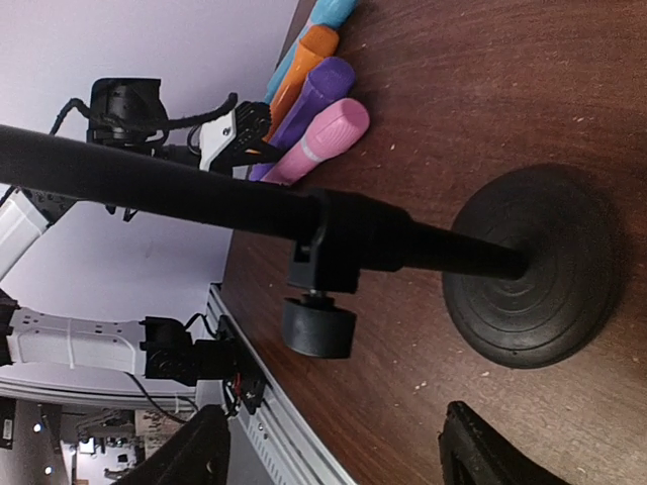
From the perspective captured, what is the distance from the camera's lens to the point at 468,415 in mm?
78

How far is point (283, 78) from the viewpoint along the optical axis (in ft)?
1.484

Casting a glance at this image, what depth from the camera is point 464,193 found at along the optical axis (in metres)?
0.219

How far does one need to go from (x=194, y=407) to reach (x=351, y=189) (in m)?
0.639

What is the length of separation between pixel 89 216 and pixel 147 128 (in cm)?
37.3

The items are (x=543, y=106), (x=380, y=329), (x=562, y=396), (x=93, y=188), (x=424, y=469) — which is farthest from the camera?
(x=380, y=329)

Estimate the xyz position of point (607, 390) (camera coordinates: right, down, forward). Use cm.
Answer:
(14.0, 7.6, 12.1)

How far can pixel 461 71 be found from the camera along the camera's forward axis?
22.9 cm

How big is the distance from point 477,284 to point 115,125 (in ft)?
1.061

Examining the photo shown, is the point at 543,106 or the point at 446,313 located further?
the point at 446,313

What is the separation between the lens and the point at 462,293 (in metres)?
0.188

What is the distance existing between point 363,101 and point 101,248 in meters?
0.537

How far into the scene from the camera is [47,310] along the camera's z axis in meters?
0.517

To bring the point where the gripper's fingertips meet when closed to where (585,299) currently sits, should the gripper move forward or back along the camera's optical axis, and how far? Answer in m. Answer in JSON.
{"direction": "forward", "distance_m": 0.039}

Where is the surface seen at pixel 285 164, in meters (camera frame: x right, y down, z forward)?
(-0.047, -0.084, 0.373)

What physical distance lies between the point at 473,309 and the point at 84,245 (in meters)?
0.645

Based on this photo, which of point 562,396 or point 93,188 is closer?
point 93,188

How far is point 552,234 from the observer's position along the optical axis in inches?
5.88

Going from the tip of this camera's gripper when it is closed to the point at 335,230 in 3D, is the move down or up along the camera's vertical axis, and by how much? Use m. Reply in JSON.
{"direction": "up", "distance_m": 0.057}

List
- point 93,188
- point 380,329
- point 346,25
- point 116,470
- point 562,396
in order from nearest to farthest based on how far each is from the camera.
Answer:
1. point 93,188
2. point 562,396
3. point 380,329
4. point 346,25
5. point 116,470

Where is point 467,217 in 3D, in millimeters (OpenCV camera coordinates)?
(83, -13, 193)

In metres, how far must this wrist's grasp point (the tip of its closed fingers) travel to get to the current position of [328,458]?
0.256

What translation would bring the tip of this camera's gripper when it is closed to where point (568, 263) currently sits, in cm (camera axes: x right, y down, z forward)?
(11.7, -4.3, 4.9)

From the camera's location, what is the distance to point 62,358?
1.099 feet

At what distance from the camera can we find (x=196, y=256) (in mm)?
650

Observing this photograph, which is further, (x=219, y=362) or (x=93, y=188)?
(x=219, y=362)

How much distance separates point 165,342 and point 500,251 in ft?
1.386
